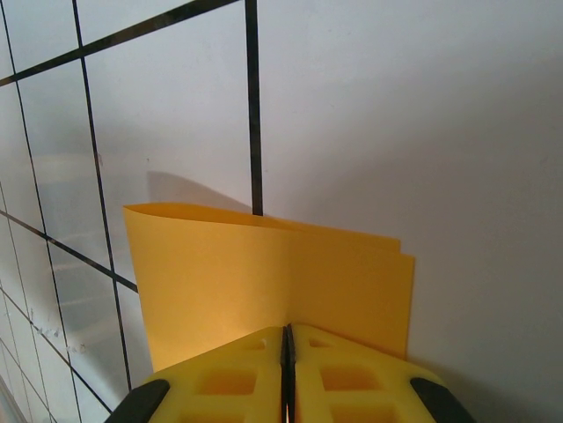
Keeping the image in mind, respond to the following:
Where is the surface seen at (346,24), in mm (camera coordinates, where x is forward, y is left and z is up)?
(67, -13, 37)

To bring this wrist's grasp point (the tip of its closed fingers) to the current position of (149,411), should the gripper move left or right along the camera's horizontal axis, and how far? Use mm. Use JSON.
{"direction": "left", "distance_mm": 23}

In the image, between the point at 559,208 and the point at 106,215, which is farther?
the point at 106,215

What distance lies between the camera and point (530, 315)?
5.7cm

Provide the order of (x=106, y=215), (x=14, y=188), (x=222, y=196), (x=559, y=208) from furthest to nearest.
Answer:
(x=14, y=188) > (x=106, y=215) > (x=222, y=196) > (x=559, y=208)

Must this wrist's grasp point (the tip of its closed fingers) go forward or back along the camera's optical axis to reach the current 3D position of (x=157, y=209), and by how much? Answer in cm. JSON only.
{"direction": "forward", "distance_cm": 2.5}

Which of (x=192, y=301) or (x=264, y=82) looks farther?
(x=192, y=301)

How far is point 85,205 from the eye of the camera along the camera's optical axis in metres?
0.173

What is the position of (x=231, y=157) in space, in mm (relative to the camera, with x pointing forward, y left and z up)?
(96, 14, 16)

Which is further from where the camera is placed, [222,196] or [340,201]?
[222,196]

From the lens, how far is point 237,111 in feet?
0.299

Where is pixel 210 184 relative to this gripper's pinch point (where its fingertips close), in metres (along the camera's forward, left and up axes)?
(0.011, 0.023, 0.044)

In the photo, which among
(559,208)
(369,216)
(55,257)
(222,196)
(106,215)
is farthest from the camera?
(55,257)

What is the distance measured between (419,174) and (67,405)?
1.131ft

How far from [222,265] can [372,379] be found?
0.051 meters

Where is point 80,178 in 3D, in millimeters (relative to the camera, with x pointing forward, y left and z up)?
(171, 100, 18)

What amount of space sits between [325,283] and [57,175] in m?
0.179

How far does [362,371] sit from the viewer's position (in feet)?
0.229

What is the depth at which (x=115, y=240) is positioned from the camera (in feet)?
0.517

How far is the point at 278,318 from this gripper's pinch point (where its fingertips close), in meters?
0.008

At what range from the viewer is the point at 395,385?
61 mm

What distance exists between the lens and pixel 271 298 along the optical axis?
92 mm

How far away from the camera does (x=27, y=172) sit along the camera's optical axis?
23.0 centimetres

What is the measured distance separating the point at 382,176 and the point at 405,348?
0.036 meters

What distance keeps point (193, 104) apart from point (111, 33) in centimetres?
5.4

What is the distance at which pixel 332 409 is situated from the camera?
0.057 metres
